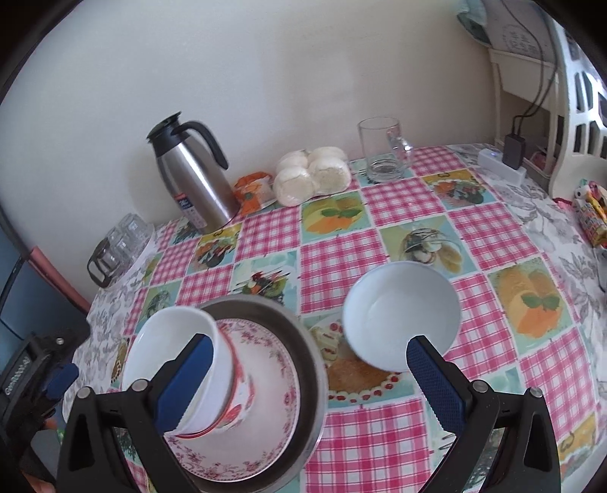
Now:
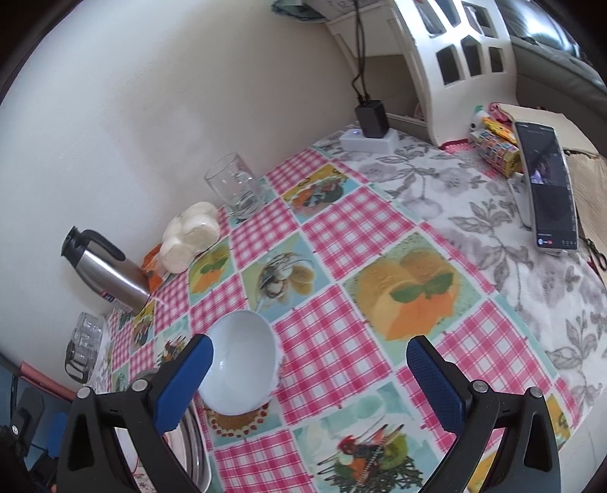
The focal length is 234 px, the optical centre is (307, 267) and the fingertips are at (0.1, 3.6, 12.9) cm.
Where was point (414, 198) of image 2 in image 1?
[537, 231]
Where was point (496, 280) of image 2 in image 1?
[580, 315]
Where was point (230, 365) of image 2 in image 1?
[381, 312]
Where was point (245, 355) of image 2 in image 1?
[406, 307]
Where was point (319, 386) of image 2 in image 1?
[461, 359]
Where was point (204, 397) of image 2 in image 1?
[347, 336]
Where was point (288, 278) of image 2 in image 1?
[436, 252]
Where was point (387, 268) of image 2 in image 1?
[520, 276]
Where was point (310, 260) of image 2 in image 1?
[458, 244]
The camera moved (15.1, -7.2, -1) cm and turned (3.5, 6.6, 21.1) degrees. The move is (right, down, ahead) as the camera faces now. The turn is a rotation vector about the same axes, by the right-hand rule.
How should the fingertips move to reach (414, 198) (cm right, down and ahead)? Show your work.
Match in image 1: (537, 231)
Lens distortion: too large to triangulate
Depth by eye ≈ 28.8 cm
Right of the camera ≈ 14.7 cm
Down from the camera ≈ -9.5 cm
From the fingertips = (right, down, depth) − fingertips = (14.7, -9.5, 28.8) − (0.1, 3.6, 12.9) = (14.6, -13.1, 15.9) cm
Between the fingers? no
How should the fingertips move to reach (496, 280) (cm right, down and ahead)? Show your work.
Match in image 1: (580, 315)
Lens distortion: too large to triangulate
Depth by eye ≈ 18.3 cm
Right of the camera ≈ 19.5 cm
Down from the camera ≈ 1.4 cm
From the fingertips = (right, down, depth) − fingertips = (19.5, 1.4, 18.3) − (0.1, 3.6, 12.9) = (19.4, -2.2, 5.4) cm
Between the fingers? no
